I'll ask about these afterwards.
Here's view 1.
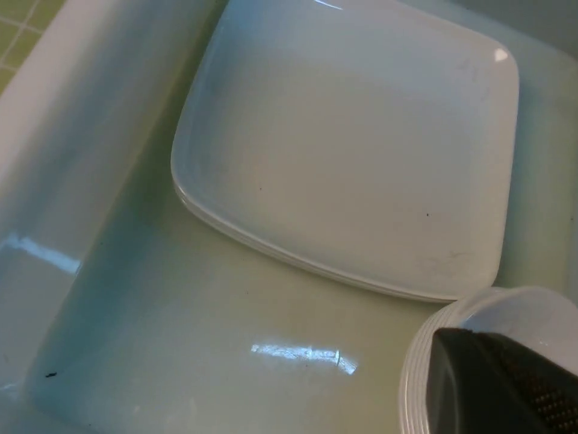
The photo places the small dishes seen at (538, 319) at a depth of 33cm.
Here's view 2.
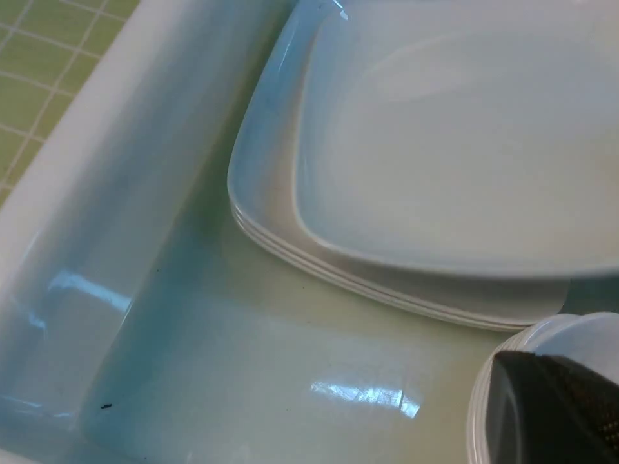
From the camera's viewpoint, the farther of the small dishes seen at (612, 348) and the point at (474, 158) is the point at (474, 158).
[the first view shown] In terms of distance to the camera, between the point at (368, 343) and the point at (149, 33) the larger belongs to the point at (368, 343).
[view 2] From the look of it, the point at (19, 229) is 23cm from the camera.
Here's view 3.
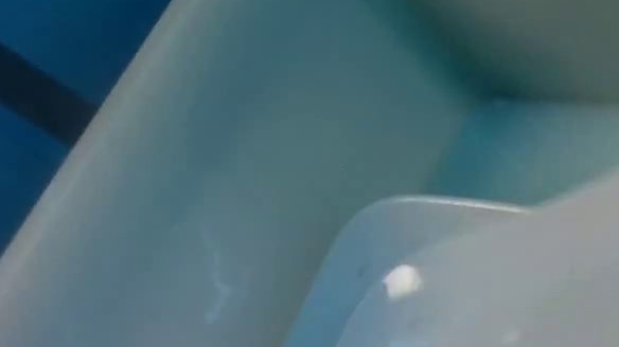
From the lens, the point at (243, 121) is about 38cm away.
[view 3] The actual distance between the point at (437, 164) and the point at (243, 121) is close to 10cm.
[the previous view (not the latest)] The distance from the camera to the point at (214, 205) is 39cm.
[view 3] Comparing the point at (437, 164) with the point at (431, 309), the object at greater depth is the point at (437, 164).
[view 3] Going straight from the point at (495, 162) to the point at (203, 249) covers 13cm.
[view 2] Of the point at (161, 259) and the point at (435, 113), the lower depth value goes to the point at (161, 259).
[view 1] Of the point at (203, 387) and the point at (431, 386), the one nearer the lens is the point at (431, 386).
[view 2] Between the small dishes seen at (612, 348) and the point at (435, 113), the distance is 20cm.
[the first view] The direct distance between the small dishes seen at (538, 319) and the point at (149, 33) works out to 28cm.
